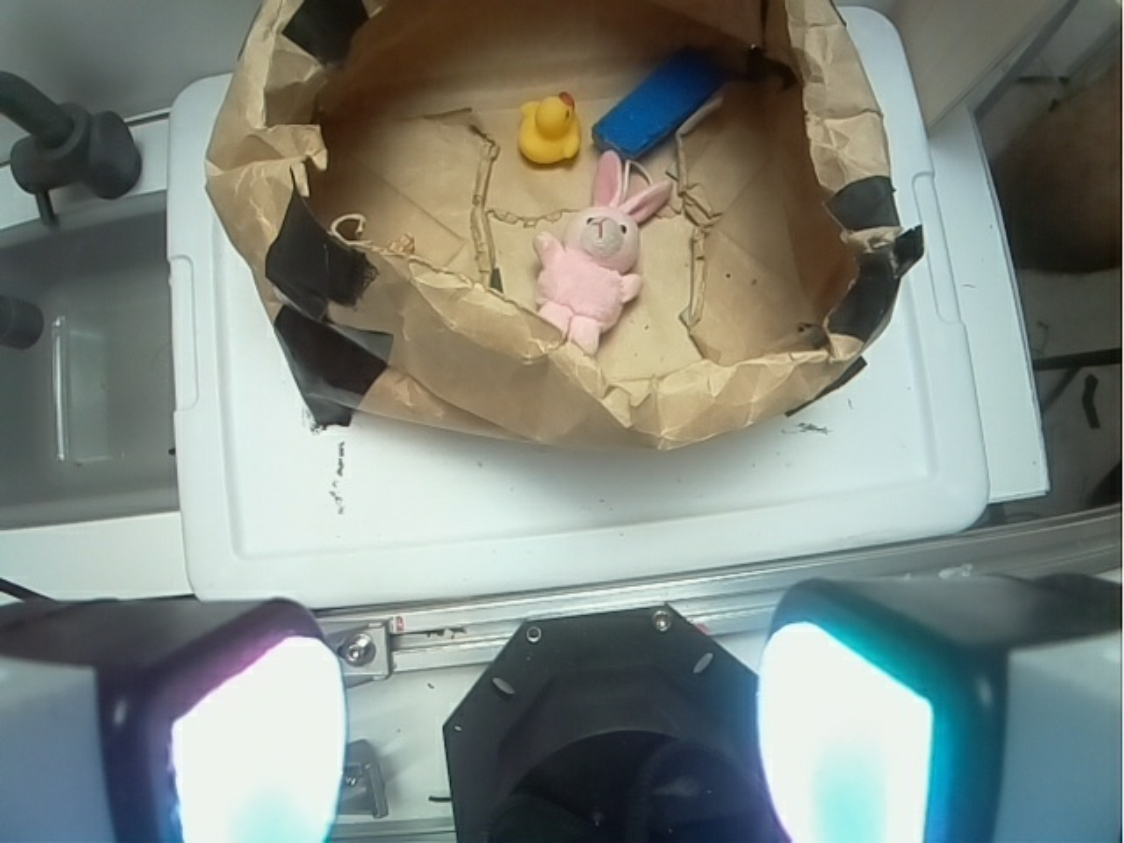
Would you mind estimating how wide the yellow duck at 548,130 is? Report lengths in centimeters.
3.1cm
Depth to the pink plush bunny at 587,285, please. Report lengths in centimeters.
It's 27.8cm away.
